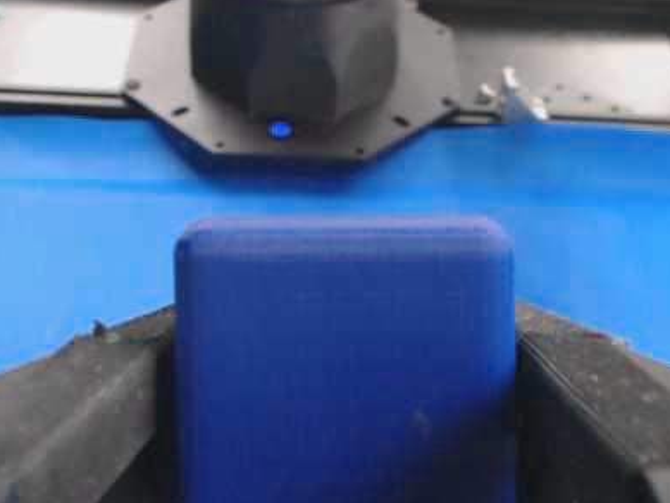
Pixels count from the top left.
Between the blue block at <345, 379> and the spot at <479, 428>, what's the distance?
18 millimeters.
Camera distance of the blue block at <345, 379>?
A: 137 millimeters
B: 233 millimeters
A
Of the spot at <521, 288> and the spot at <479, 428>, which sits deeper in the scene?
A: the spot at <521, 288>
B: the spot at <479, 428>
A
Depth reading at the spot at <612, 142>?
A: 640 millimeters
B: 392 millimeters
A
What's the additional depth of the spot at <538, 102> compared with the spot at <560, 397>?
A: 141 millimeters
B: 276 millimeters
C: 541 millimeters
C
Tell me the distance from the viewpoint to the spot at <197, 95>.
A: 1260 millimeters
B: 637 millimeters
B
How much distance separates the camera from the spot at <316, 162>?
A: 320 millimeters
B: 612 millimeters
B
